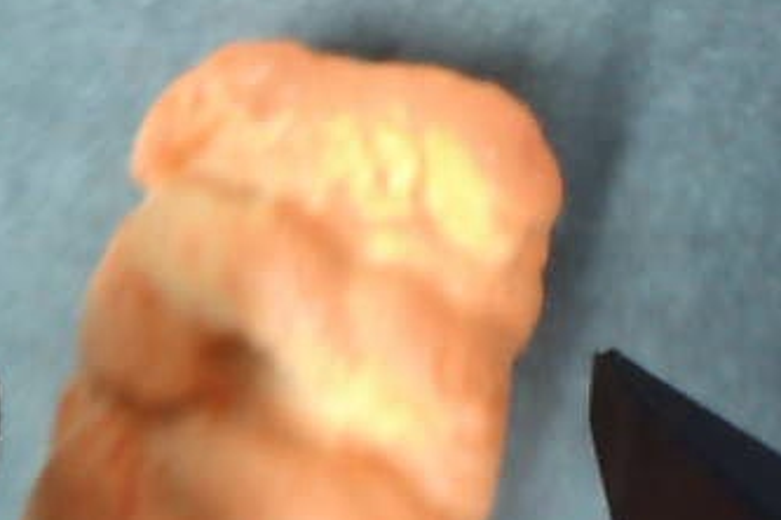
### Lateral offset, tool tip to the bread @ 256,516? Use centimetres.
0.5 to the left

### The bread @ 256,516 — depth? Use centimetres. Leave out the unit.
11.3

